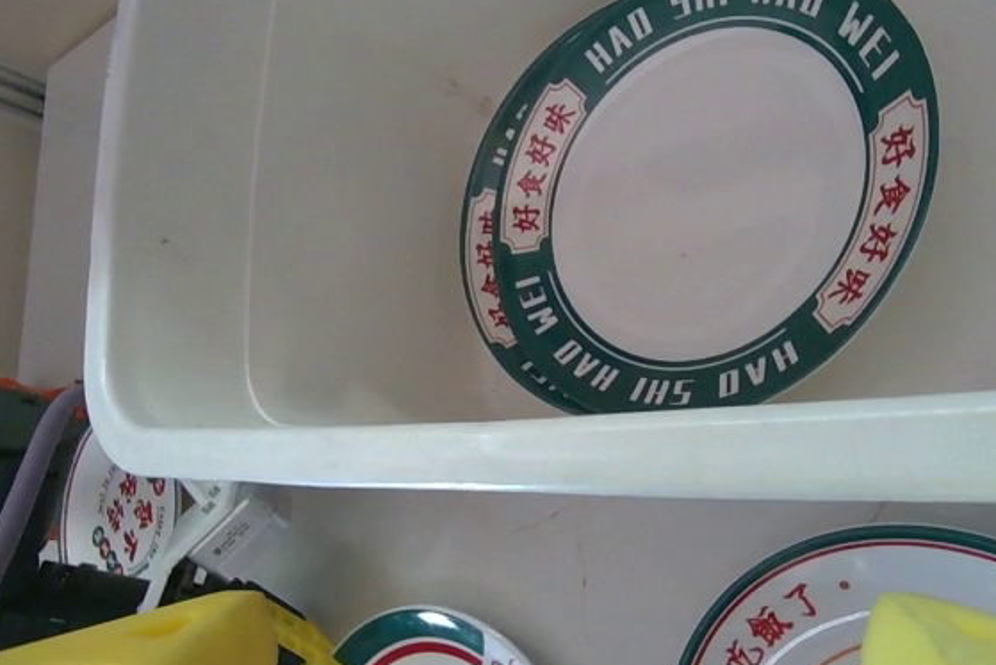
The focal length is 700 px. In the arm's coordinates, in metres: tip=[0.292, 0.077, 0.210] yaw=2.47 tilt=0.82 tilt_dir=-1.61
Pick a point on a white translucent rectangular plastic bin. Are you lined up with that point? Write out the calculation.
White translucent rectangular plastic bin: at (262, 220)
Going straight down, the gripper lands at: (845, 545)
Gap right in the image ~ -0.182 m
Gap up in the image ~ 0.121 m
Image right, in the arm's axes = (cos(yaw), sin(yaw)) = (cos(2.47), sin(2.47)) = (-0.783, 0.622)
Image up, in the arm's axes = (-sin(yaw), cos(yaw)) = (-0.622, -0.783)
Move = gap right * image right + gap up * image up = -0.182 * (-0.783, 0.622) + 0.121 * (-0.622, -0.783) = (0.067, -0.208) m
Goal = tip + move = (0.292, 0.077) + (0.067, -0.208) = (0.359, -0.131) m
Distance to move = sqrt(0.067**2 + (-0.208)**2) = 0.219 m
Lined up (within 0.02 m)? 0.219 >= 0.02, so no
